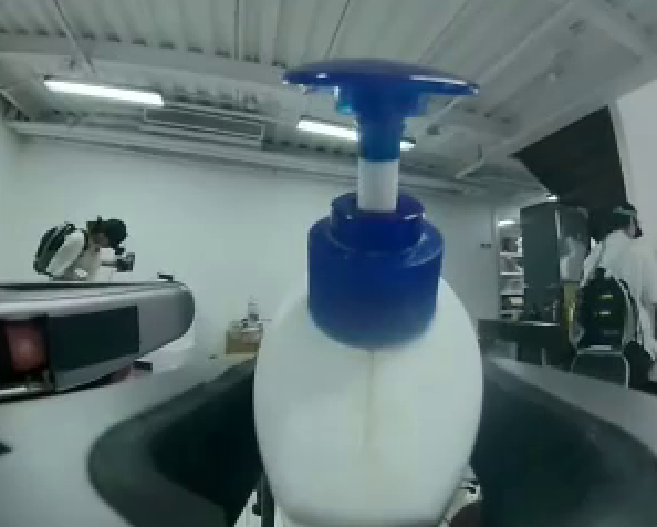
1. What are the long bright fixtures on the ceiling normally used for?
Lighting the room
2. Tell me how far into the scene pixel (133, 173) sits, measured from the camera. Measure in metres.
roughly 3.67 m
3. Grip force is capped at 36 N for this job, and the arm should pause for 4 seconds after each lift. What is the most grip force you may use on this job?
36 N
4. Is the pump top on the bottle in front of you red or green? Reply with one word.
Blue
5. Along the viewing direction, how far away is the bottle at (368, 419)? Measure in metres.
roughly 0.06 m
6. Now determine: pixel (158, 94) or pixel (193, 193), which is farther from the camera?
pixel (193, 193)
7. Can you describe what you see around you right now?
A white pump bottle with a blue top stands right in front of me, between the dark parts of my gripper. Behind it is a room with pale walls, a ribbed ceiling and bright strip lights. There is a person wearing a backpack on the left and another person on the right.
